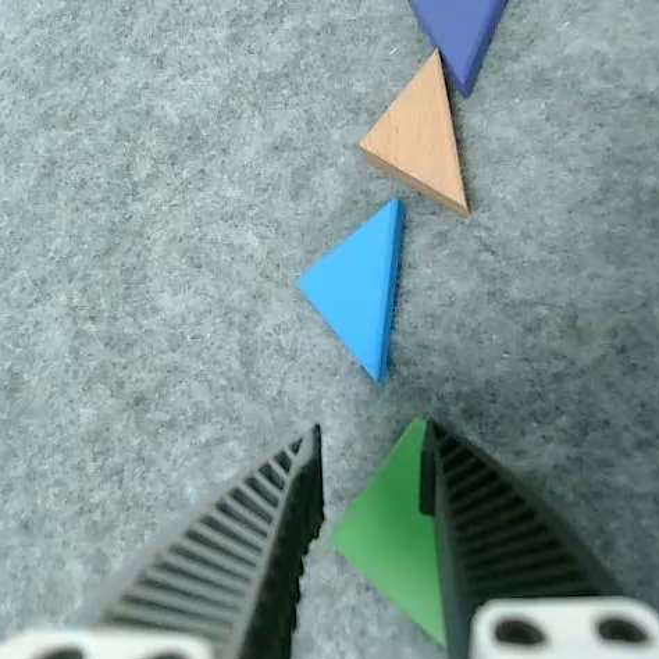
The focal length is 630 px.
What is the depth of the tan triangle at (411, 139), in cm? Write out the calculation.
Physical span ~ 2.5 cm
Edges: (362, 149), (454, 132)
Apparent span = sqrt((454 - 362)**2 + (149 - 132)**2) = 94 px
Distance from the camera = focal length * physical span / apparent span = 630 * 2.5 / 94 = 16.8 cm
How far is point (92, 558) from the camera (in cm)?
17.5
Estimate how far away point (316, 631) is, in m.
0.150
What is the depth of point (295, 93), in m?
0.190
